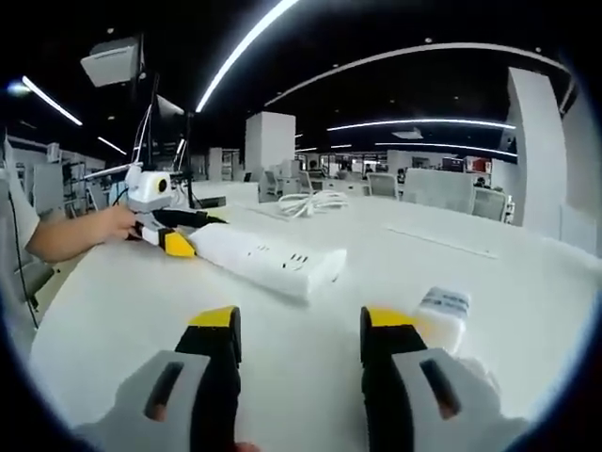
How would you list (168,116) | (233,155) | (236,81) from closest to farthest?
(168,116) < (236,81) < (233,155)

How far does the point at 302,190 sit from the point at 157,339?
341.6cm

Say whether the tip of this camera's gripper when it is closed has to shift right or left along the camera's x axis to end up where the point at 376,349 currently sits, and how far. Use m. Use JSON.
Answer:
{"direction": "right", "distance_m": 0.022}

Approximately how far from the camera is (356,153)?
15.726 feet

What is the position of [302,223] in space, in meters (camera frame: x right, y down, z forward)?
(0.004, -0.004, 0.453)

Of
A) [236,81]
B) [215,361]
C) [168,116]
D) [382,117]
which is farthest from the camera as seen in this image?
[382,117]

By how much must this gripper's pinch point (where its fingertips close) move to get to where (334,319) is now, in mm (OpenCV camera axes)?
(16, 20, 17)

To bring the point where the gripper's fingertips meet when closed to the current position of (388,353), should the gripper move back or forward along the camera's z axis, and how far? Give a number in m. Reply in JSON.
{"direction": "back", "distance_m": 0.065}

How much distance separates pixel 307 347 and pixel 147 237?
27.0cm

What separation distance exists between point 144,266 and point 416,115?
4938 mm

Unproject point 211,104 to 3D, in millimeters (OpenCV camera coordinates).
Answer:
(-2075, -2818, 3651)

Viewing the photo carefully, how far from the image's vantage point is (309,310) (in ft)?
0.518

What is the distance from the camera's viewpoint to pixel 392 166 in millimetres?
4563

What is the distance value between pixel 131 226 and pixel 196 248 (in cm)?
13.6

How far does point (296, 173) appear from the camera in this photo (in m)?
3.553

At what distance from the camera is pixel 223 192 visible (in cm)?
208.7

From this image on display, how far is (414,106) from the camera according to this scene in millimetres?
3103

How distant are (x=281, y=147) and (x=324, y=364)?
4.220 m

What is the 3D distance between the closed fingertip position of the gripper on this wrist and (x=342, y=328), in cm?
3.2

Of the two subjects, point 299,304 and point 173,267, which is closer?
point 299,304

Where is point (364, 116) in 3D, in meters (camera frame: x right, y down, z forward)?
(1.535, -2.619, 4.084)

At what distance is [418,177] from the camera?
105.9cm

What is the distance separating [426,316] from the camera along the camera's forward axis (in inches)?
3.50

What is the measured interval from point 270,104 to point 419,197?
163.96 inches

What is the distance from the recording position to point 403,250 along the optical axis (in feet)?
0.939

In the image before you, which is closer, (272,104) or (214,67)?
(214,67)

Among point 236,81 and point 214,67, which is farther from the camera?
point 236,81
